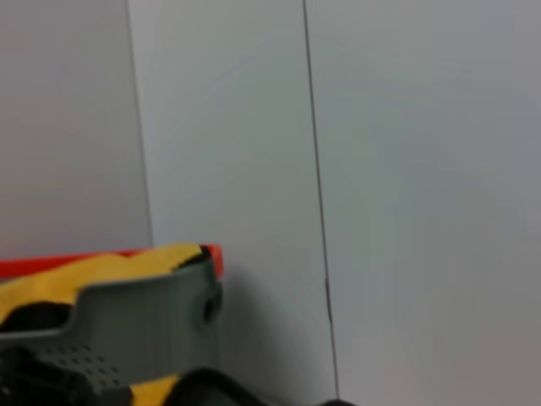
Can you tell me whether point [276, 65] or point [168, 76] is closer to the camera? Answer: Point [276, 65].
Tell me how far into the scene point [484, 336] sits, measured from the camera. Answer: About 431 mm.
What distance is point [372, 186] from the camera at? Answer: About 494 mm.
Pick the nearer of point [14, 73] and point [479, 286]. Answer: Point [479, 286].
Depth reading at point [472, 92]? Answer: About 413 mm.
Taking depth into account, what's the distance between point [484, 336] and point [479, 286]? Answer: About 42 mm.
